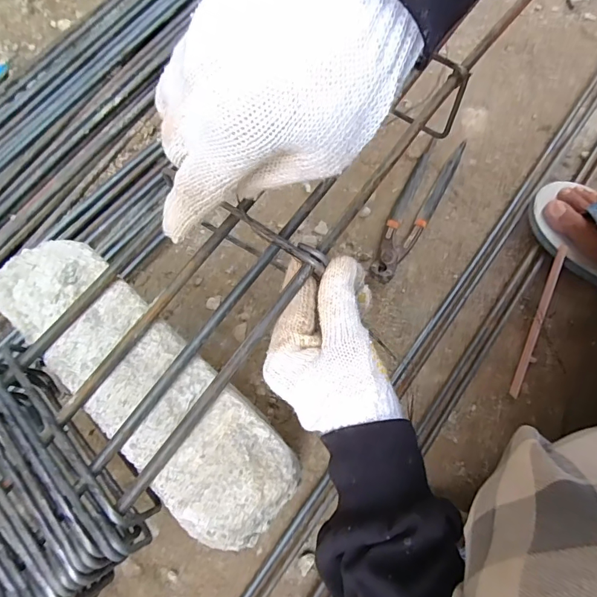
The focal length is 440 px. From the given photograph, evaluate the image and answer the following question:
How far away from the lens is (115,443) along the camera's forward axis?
26.6 cm

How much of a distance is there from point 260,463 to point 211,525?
0.044 meters

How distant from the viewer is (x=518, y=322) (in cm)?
49.2

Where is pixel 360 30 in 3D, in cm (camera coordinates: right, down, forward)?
(2.2, -9.5, 15.3)

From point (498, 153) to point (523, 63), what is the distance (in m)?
0.157

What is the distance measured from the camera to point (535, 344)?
47.9cm

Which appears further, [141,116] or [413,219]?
[141,116]

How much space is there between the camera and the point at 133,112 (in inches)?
23.25

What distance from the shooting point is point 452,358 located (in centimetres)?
48.3

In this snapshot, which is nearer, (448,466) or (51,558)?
(51,558)

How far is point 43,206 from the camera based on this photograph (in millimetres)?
551

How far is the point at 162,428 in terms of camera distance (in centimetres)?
27.5

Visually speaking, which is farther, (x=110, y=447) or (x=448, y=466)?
(x=448, y=466)

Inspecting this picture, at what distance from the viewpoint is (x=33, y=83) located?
0.619 metres

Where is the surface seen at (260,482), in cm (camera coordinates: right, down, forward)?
(-2.3, 11.2, 26.7)

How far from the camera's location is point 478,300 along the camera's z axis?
50.5 centimetres

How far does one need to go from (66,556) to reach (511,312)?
46.4 cm

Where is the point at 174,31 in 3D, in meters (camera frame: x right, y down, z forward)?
(-0.177, -0.383, 0.623)

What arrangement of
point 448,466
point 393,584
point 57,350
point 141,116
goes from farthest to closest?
point 141,116, point 448,466, point 57,350, point 393,584

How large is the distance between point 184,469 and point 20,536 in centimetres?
9.5

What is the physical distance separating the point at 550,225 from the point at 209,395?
0.429 metres

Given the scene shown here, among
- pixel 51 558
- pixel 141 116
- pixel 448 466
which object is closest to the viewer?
pixel 51 558

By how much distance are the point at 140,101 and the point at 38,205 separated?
0.192 metres
